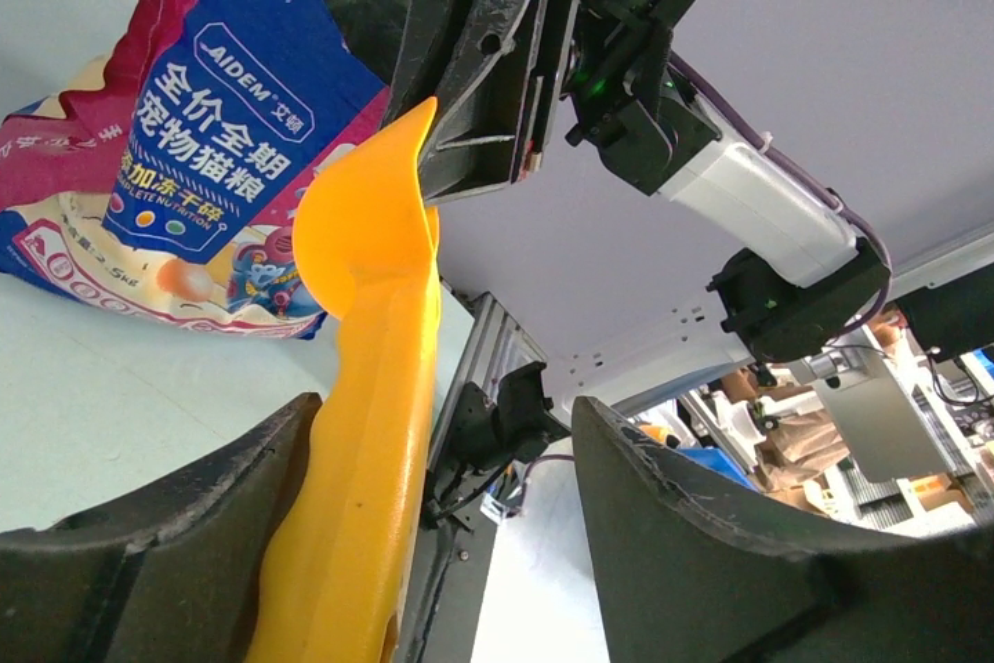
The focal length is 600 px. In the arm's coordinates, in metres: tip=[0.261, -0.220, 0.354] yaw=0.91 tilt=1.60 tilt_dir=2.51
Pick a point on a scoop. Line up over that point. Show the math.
Scoop: pixel (334, 569)
Spot straight below the gripper: (26, 656)
Offset right in the picture: about -0.032 m, ignoring height (the point only appears right of the landing spot because of the viewpoint)
Offset up in the picture: about -0.052 m, ignoring height (the point only appears above the landing spot because of the viewpoint)
Picture right, in the arm's axes = (cos(yaw), sin(yaw)) = (cos(0.91), sin(0.91)) = (0.614, 0.790)
Picture up, in the arm's axes = (-sin(yaw), cos(yaw)) = (-0.790, 0.614)
Move = offset right * picture right + offset up * picture up = -0.032 * (0.614, 0.790) + (-0.052) * (-0.790, 0.614) = (0.021, -0.057) m
New position = tip + move = (0.261, -0.220) + (0.021, -0.057) = (0.282, -0.277) m
Distance to move = sqrt(0.021^2 + (-0.057)^2) = 0.061 m
Lined up to begin with (within 0.02 m)? 0.061 >= 0.02, so no
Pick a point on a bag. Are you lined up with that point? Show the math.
Bag: pixel (134, 183)
Spot straight below the gripper: (26, 656)
Offset right in the picture: about -0.080 m, ignoring height (the point only appears right of the landing spot because of the viewpoint)
Offset up in the picture: about 0.206 m
Picture right, in the arm's axes = (cos(yaw), sin(yaw)) = (cos(0.91), sin(0.91)) = (0.614, 0.790)
Picture up, in the arm's axes = (-sin(yaw), cos(yaw)) = (-0.790, 0.614)
Move = offset right * picture right + offset up * picture up = -0.080 * (0.614, 0.790) + 0.206 * (-0.790, 0.614) = (-0.212, 0.063) m
New position = tip + move = (0.261, -0.220) + (-0.212, 0.063) = (0.049, -0.157) m
Distance to move = sqrt((-0.212)^2 + 0.063^2) = 0.221 m
Lined up (within 0.02 m)? 0.221 >= 0.02, so no
